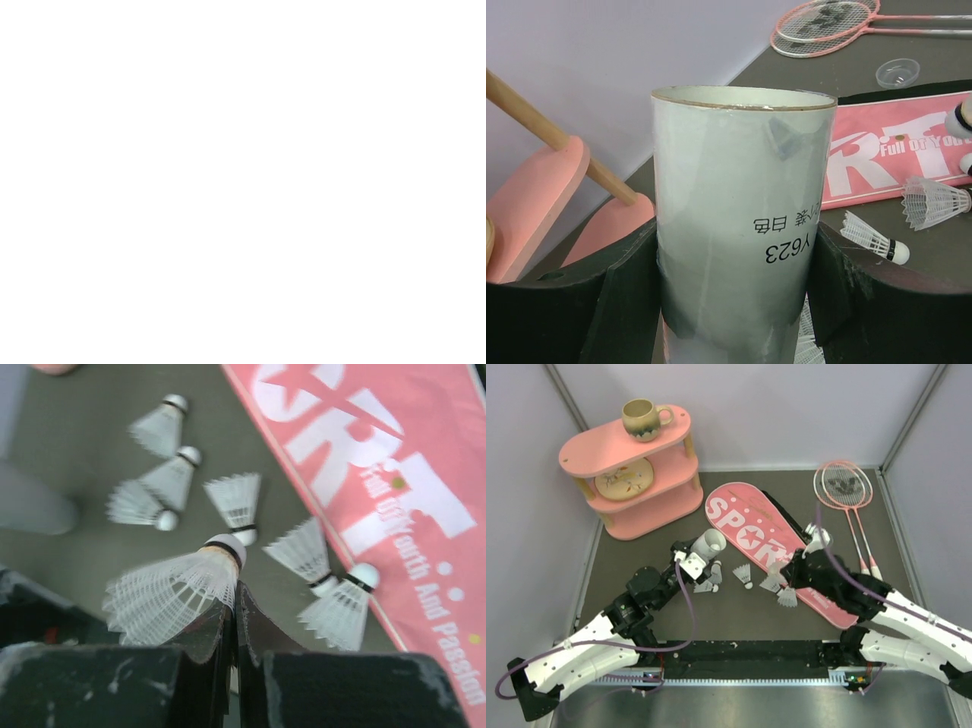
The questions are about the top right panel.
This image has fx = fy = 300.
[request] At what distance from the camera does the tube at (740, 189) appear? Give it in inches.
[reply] 3
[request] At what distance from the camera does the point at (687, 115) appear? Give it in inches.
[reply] 3
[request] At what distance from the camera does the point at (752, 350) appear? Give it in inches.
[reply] 4
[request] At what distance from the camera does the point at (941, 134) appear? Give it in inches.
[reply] 15
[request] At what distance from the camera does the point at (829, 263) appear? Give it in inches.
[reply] 4
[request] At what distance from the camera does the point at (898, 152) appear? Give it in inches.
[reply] 16
